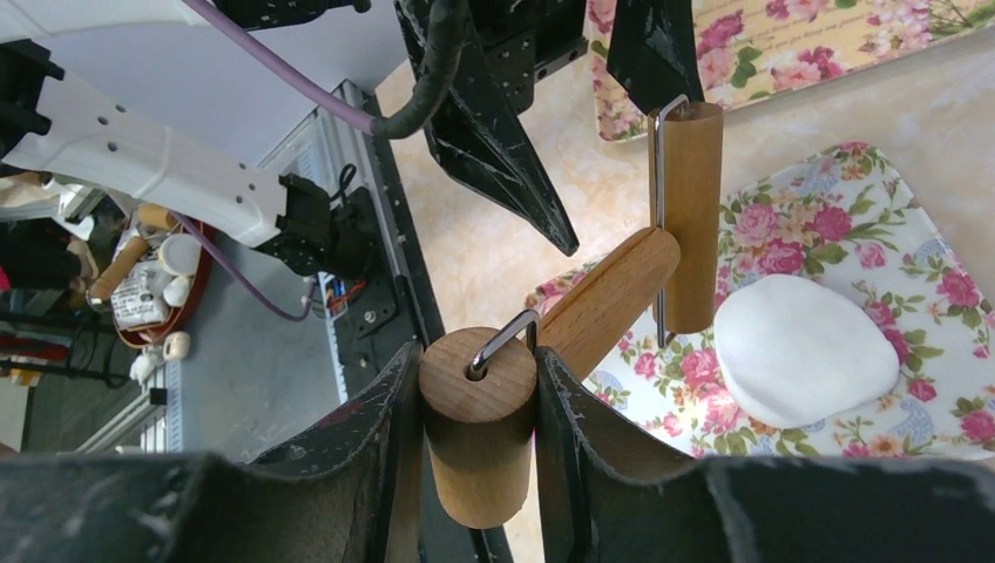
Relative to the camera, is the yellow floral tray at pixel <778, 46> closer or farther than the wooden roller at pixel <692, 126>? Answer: farther
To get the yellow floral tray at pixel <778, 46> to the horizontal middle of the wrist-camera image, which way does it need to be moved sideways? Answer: left
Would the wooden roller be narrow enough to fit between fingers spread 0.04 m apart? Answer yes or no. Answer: yes
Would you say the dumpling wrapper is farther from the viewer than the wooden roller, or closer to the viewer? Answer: farther
